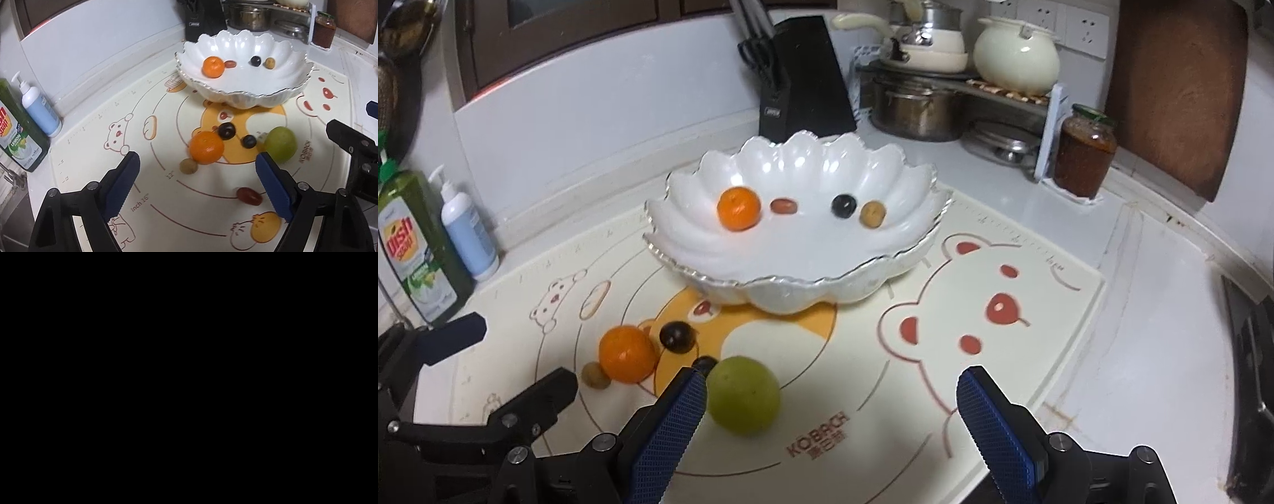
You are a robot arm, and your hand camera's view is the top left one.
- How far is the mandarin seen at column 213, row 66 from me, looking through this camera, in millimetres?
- Close to 324 mm.
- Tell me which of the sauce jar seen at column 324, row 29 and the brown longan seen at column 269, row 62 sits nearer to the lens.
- The brown longan is in front.
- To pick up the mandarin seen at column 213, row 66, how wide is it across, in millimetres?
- About 48 mm.
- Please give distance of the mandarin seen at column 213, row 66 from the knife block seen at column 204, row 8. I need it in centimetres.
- ~26.7 cm
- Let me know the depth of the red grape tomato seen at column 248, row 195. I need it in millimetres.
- Estimated at 159 mm.
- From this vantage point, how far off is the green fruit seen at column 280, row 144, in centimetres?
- 17.9 cm from the camera.
